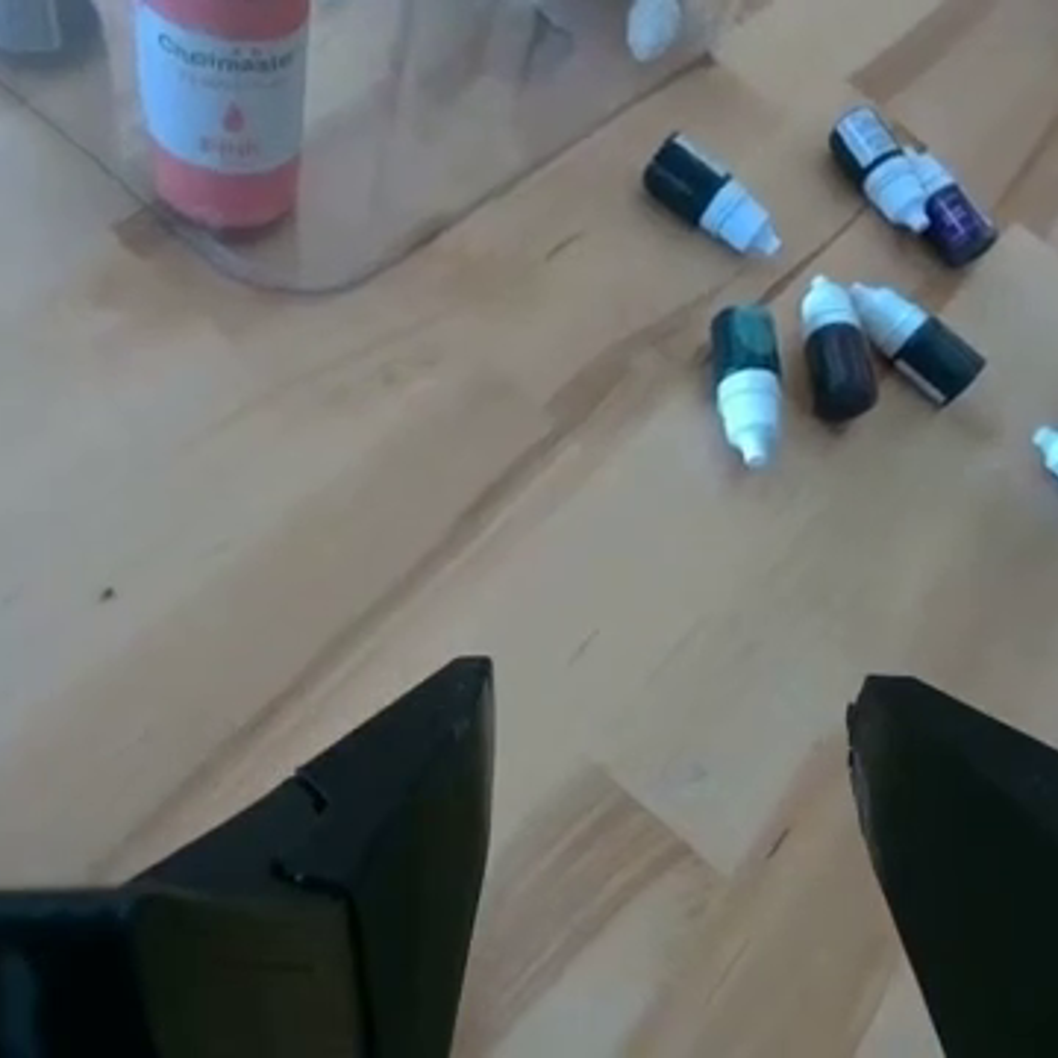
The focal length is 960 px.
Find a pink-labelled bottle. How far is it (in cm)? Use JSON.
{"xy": [218, 45], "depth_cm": 19.8}
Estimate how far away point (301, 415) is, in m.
0.23
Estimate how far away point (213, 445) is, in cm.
22.1
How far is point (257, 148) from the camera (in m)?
0.22
